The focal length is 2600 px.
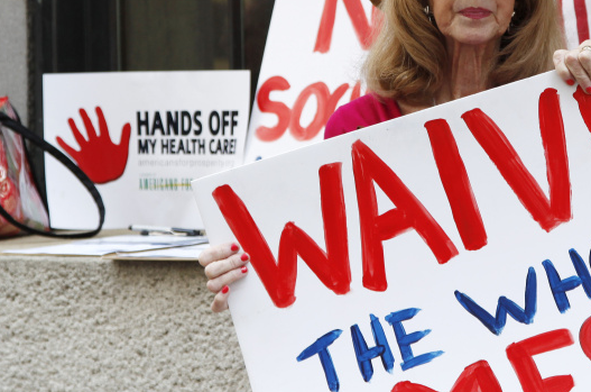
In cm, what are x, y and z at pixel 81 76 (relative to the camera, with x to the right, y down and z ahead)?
(-67, -37, 808)

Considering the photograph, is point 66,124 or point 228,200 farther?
point 66,124

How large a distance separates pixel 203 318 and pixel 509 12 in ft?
6.60

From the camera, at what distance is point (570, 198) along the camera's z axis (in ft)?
15.4

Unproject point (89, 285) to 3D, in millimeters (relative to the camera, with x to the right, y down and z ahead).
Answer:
(-553, 240, 6981)

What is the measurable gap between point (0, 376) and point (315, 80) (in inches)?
48.6

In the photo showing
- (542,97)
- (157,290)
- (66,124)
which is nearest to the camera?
(542,97)

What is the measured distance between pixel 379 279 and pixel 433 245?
118mm

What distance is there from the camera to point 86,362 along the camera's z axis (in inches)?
277

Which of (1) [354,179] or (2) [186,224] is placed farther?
(2) [186,224]

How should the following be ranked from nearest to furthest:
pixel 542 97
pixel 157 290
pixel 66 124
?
1. pixel 542 97
2. pixel 157 290
3. pixel 66 124

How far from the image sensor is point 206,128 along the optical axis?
7748 mm

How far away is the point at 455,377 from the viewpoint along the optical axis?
15.5ft

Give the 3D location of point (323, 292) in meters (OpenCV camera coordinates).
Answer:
(0.05, 0.18, 4.82)

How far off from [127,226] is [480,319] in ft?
11.2

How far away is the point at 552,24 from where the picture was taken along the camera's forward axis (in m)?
5.08

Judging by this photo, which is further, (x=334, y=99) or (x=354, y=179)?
(x=334, y=99)

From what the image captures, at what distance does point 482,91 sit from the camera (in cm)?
486

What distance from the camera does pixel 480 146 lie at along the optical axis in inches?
187

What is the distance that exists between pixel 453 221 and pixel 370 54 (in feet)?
2.11

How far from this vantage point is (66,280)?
7033 mm

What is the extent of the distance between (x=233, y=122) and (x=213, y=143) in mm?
96

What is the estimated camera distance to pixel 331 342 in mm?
4809
